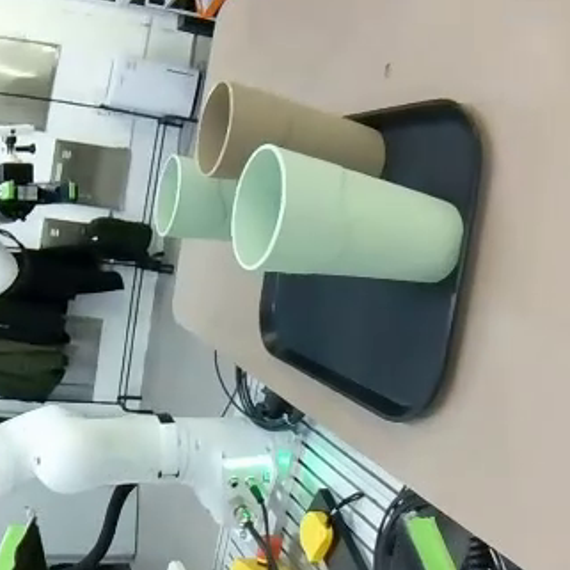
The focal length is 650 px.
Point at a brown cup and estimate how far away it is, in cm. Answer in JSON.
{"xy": [242, 118], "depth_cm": 49.8}
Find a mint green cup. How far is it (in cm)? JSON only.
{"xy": [309, 215], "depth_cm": 40.0}
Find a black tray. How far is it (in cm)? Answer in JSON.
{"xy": [372, 340], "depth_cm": 56.8}
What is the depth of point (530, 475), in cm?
37.9
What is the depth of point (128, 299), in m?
4.321
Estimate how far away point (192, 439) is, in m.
0.994
